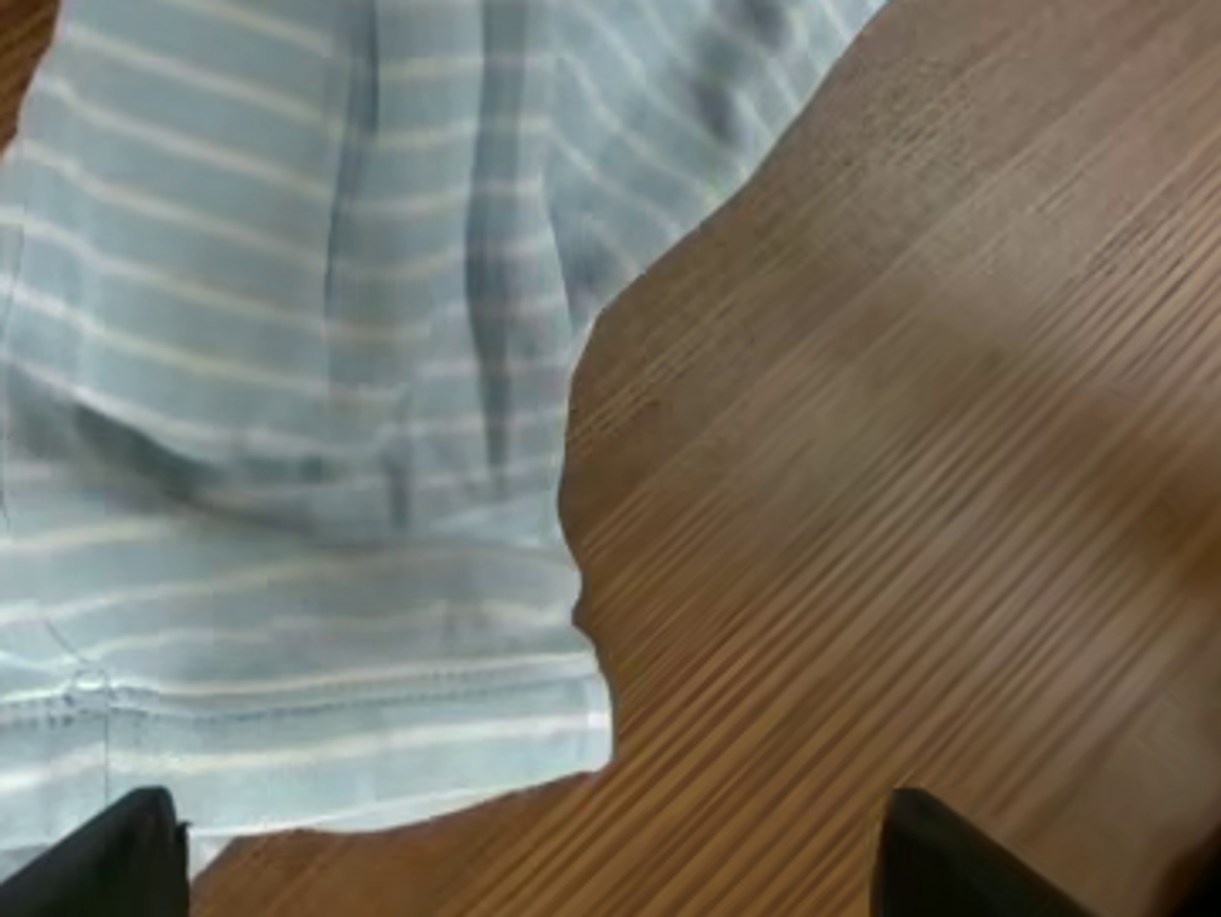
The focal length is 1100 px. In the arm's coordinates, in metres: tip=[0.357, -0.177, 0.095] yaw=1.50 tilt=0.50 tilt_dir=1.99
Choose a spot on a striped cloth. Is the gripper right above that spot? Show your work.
Striped cloth: at (438, 62)
Where the gripper would land: (297, 557)
Error right in the picture: about 0.032 m
Error up in the picture: about 0.076 m
Picture right, in the arm's axes = (cos(yaw), sin(yaw)) = (cos(1.50), sin(1.50)) = (0.071, 0.997)
Picture up, in the arm's axes = (-sin(yaw), cos(yaw)) = (-0.997, 0.071)
Move = error right * picture right + error up * picture up = 0.032 * (0.071, 0.997) + 0.076 * (-0.997, 0.071) = (-0.073, 0.037) m
Target = tip + move = (0.357, -0.177) + (-0.073, 0.037) = (0.284, -0.140) m
Distance to move = sqrt((-0.073)^2 + 0.037^2) = 0.082 m
Lined up (within 0.02 m)? 0.082 >= 0.02, so no
